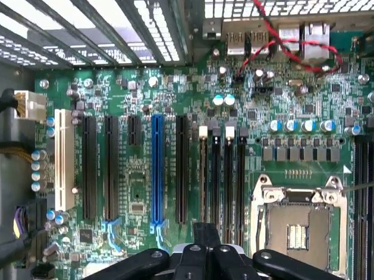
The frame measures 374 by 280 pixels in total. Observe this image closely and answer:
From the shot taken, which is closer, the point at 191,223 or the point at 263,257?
the point at 263,257

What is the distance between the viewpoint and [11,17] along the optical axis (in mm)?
123

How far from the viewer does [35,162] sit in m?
0.203

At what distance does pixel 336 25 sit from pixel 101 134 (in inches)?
7.97

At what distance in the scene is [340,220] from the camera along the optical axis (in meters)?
0.188

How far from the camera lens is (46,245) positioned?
8.25 inches

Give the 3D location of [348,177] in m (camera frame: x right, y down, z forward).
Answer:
(0.131, 0.031, 0.188)

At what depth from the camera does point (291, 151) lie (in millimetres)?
187

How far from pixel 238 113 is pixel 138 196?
0.112 meters

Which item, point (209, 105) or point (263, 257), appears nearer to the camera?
point (263, 257)

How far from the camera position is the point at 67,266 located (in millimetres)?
210

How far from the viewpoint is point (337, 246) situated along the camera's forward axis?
0.189 meters

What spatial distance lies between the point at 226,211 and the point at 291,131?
8.6 cm

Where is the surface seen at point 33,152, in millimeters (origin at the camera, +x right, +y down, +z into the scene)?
(-135, 11, 203)

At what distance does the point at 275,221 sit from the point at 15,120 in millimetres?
237

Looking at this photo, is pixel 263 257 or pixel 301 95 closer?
pixel 263 257

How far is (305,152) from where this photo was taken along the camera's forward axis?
0.186 meters
